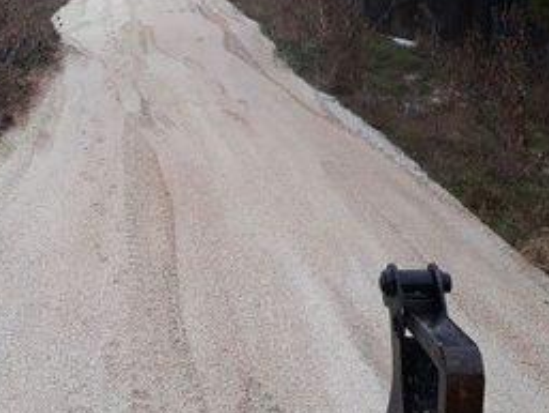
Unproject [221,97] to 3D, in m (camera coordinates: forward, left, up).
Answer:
(16.85, 0.80, 1.63)

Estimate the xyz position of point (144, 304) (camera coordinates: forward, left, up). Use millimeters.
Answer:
(8491, 985, -743)

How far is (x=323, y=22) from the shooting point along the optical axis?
2006 centimetres

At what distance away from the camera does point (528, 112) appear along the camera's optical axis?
1521 cm

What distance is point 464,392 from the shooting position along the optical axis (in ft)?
9.69

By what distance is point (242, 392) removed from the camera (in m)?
7.11

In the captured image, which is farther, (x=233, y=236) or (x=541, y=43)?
(x=541, y=43)

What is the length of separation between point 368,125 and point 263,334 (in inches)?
297

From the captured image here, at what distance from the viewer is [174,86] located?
17.6 m

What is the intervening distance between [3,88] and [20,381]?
9.86 metres

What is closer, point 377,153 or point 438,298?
point 438,298

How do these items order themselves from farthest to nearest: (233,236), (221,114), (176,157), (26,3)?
(26,3)
(221,114)
(176,157)
(233,236)

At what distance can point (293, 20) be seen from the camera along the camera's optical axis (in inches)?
949

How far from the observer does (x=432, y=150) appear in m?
13.6

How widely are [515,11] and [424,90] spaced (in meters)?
1.77

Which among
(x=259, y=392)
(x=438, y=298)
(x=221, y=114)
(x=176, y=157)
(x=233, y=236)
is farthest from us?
(x=221, y=114)

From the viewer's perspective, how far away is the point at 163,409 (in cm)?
678

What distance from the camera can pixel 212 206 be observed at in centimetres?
1116

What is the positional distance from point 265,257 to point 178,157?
365 cm

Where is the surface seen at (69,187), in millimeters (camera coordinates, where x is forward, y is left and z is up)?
(11749, 2165, 200)

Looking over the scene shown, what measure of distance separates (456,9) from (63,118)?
1041 centimetres

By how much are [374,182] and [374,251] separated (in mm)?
2429

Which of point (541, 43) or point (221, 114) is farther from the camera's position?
point (541, 43)
